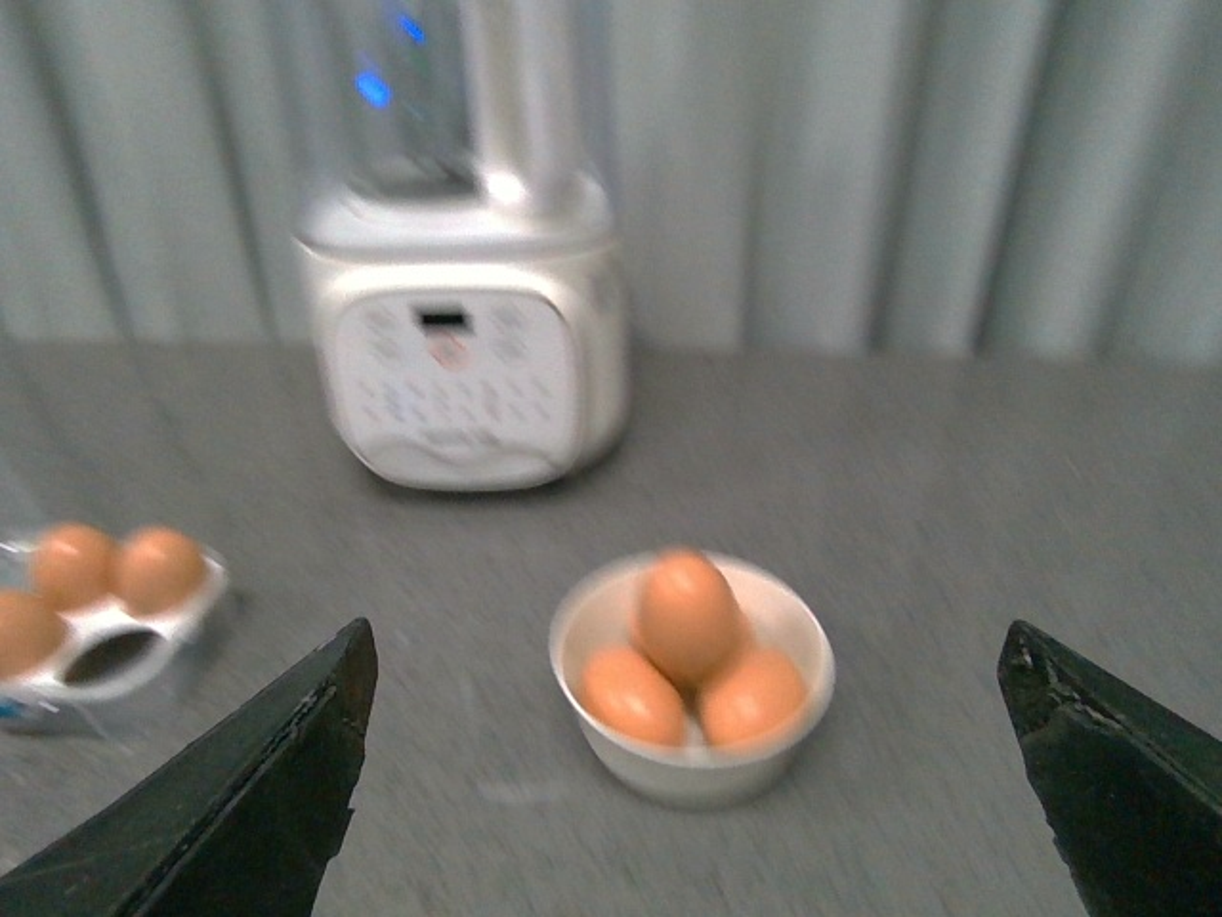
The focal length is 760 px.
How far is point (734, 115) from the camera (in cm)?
63.0
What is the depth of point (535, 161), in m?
0.41
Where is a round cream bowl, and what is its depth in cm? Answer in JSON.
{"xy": [694, 774], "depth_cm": 29.5}
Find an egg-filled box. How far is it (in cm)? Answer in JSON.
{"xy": [100, 667], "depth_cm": 34.5}
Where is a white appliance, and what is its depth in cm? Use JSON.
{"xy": [464, 281], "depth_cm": 41.7}
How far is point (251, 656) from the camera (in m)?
0.39
